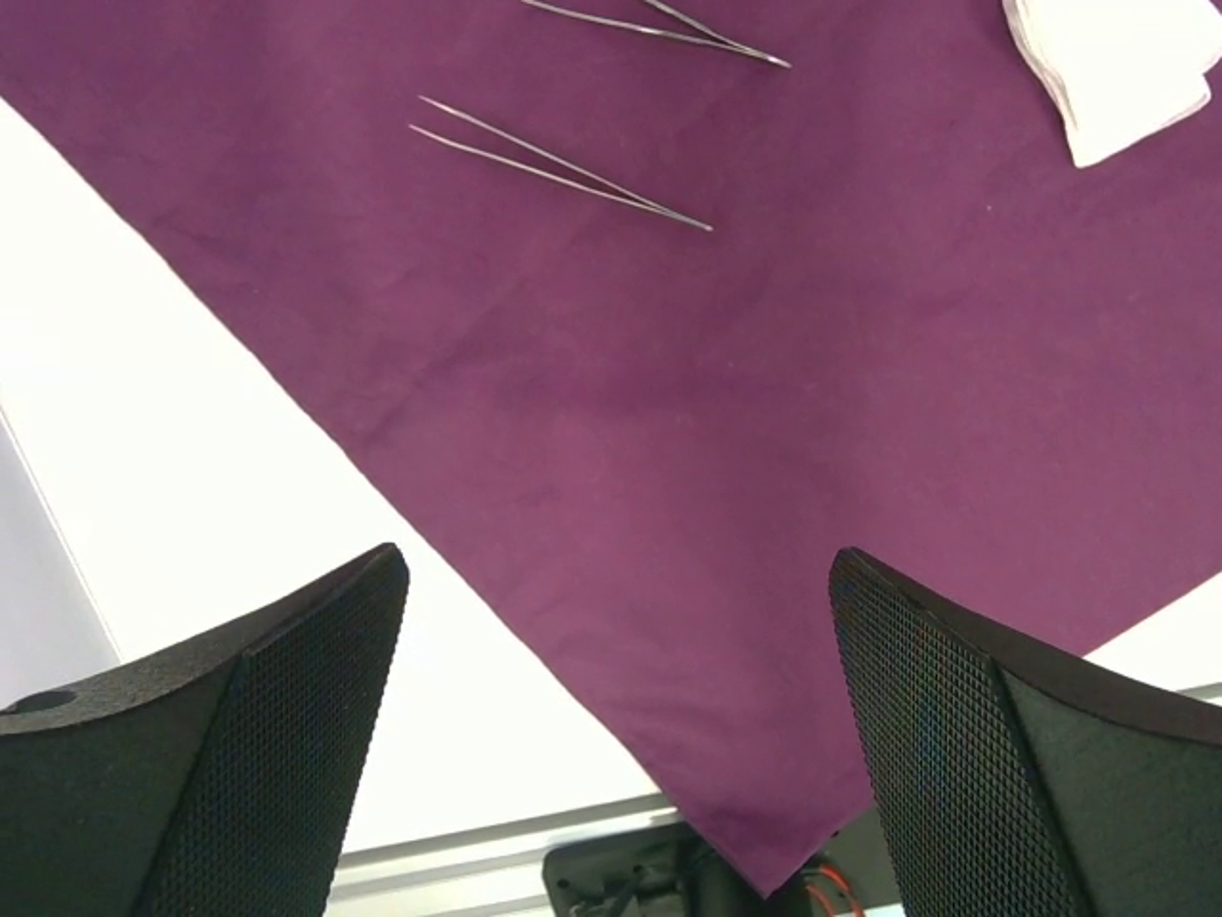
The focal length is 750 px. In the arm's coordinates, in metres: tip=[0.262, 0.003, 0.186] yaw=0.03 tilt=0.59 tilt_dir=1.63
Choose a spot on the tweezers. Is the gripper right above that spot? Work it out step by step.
Tweezers: at (613, 191)
Spot straight below the gripper: (630, 405)
Gap right in the picture ≈ -0.007 m
Gap up in the picture ≈ 0.085 m
Picture right, in the arm's axes = (cos(yaw), sin(yaw)) = (cos(0.03), sin(0.03)) = (1.000, 0.030)
Picture up, in the arm's axes = (-sin(yaw), cos(yaw)) = (-0.030, 1.000)
Move = gap right × picture right + gap up × picture up = -0.007 × (1.000, 0.030) + 0.085 × (-0.030, 1.000) = (-0.010, 0.085) m
Goal = tip + move = (0.262, 0.003) + (-0.010, 0.085) = (0.252, 0.088) m
Length of the move = √((-0.010)² + 0.085²) = 0.086 m
Lined up (within 0.02 m)? 0.086 ≥ 0.02, so no
